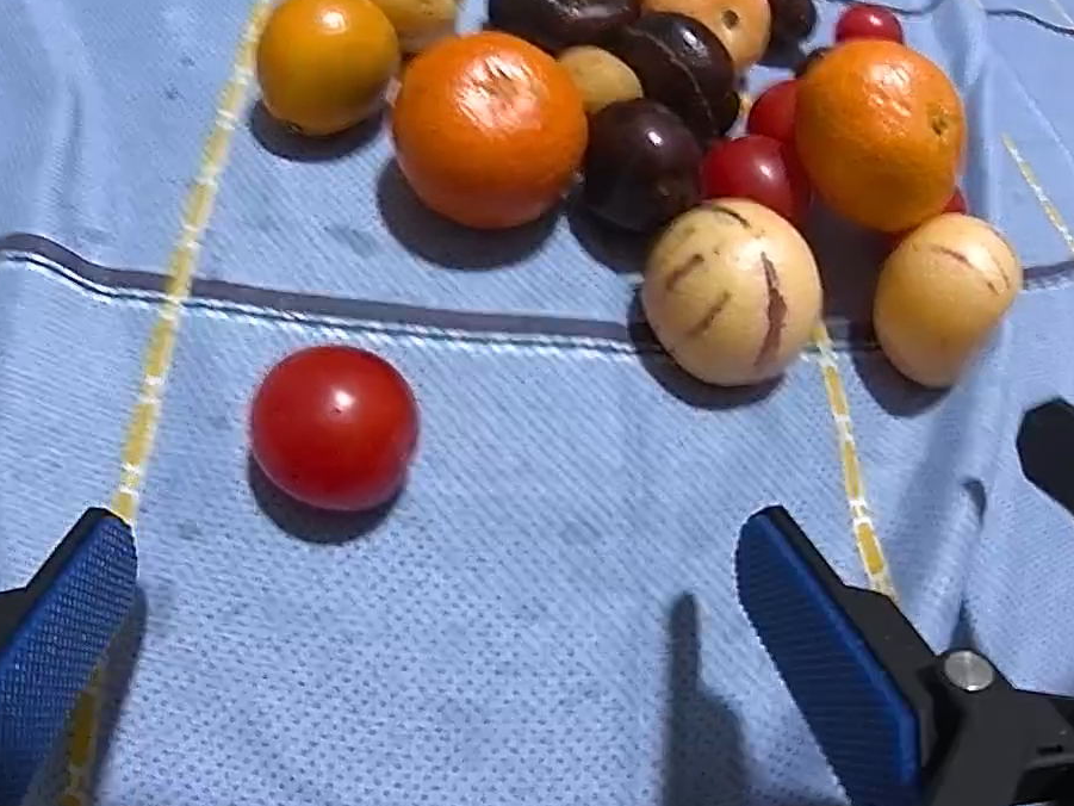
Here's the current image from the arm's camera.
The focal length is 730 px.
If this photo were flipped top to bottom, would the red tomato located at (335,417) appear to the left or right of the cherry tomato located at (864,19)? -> Left
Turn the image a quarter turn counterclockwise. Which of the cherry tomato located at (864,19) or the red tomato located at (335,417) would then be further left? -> The cherry tomato
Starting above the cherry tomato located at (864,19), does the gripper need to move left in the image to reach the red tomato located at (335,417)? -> Yes
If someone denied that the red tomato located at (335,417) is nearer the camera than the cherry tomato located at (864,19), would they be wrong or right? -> Wrong
